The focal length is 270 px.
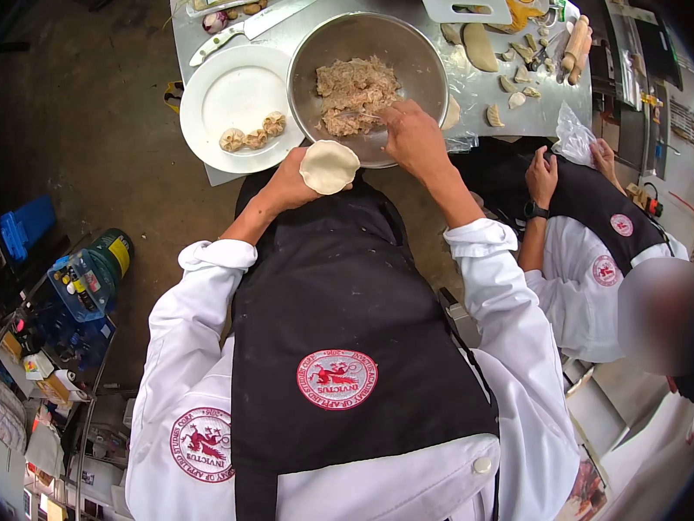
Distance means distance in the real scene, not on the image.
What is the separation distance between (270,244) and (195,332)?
0.182 meters

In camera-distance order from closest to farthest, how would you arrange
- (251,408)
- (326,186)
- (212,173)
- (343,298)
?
1. (251,408)
2. (343,298)
3. (326,186)
4. (212,173)

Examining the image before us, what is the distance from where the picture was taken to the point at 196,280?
1.070 ft

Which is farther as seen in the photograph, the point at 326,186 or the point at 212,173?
the point at 212,173

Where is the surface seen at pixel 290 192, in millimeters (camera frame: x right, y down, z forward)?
(-81, -97, 369)

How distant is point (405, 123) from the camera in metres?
0.329

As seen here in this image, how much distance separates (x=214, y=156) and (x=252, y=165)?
0.080 metres

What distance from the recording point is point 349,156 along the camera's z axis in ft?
1.241

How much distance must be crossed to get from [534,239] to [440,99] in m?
0.393

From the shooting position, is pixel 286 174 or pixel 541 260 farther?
pixel 541 260

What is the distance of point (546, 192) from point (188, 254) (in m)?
0.762

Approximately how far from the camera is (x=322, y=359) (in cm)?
21.2

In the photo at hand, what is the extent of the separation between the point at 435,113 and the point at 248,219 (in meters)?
0.376

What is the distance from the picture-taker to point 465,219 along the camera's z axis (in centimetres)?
35.0

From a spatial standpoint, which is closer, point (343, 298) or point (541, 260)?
point (343, 298)

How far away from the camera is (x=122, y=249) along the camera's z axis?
1.128 meters

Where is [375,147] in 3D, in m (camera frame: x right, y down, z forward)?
(0.058, -0.223, 0.492)

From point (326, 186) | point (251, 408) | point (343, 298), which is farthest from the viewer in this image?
point (326, 186)

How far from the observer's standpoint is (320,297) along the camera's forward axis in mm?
262

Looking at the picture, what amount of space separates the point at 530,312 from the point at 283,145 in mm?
496

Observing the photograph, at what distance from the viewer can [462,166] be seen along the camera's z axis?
98.8 centimetres

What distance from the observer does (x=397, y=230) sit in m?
0.563

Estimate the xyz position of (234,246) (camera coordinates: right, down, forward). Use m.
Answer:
(-0.158, -0.020, 0.352)
